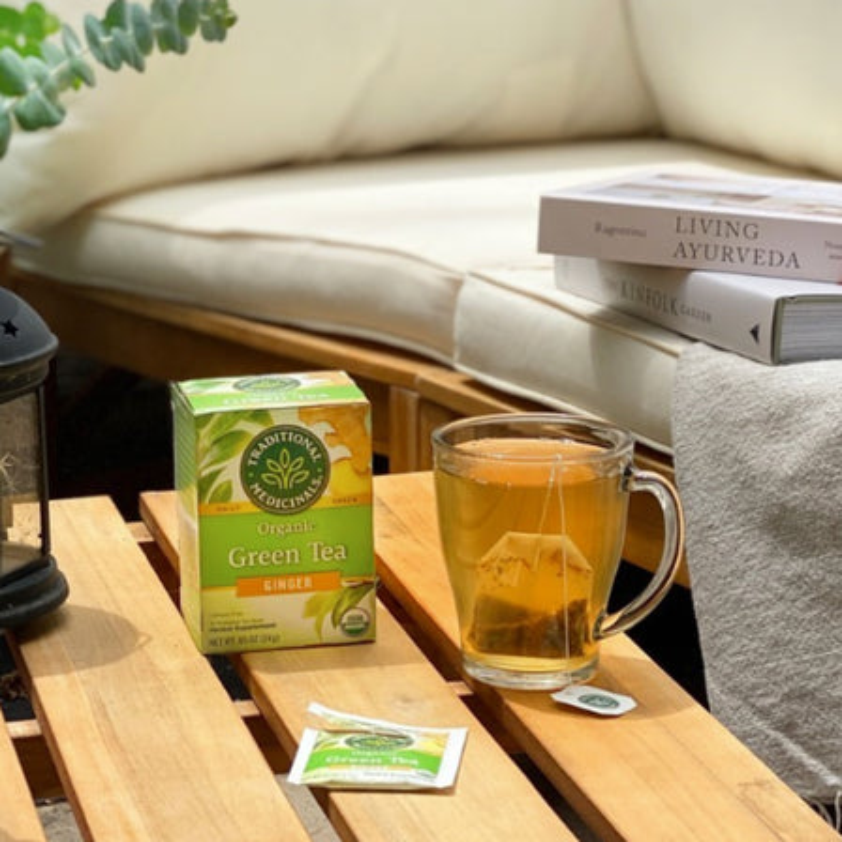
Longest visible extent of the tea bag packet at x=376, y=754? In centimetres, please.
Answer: I'd say 6.7 centimetres.
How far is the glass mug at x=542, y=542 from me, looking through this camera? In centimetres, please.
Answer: I'd estimate 124.1 centimetres.
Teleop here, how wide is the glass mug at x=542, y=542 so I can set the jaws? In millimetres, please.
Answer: roughly 119 millimetres
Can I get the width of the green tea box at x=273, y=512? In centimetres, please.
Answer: Around 8.6 centimetres, I'd say.
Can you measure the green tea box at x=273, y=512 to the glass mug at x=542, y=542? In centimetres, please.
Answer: 13.2 centimetres or so.
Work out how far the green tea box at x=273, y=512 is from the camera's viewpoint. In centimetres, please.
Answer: Approximately 130.1 centimetres.
